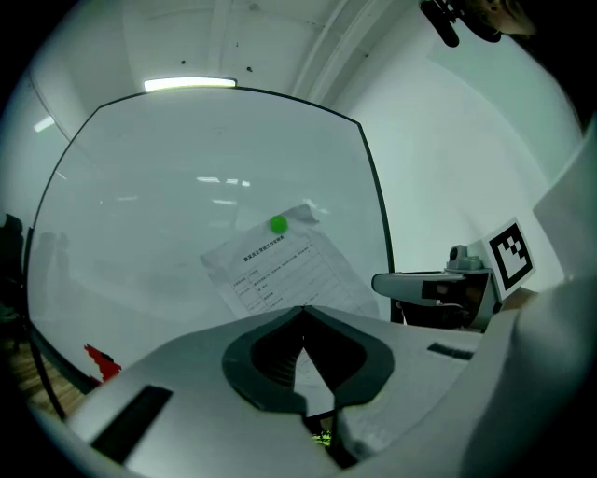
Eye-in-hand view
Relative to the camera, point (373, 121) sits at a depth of 94.9 cm.
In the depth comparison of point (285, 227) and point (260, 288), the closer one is point (260, 288).
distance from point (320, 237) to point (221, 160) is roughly 25.7 cm
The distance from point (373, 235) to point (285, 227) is 21.5 cm.
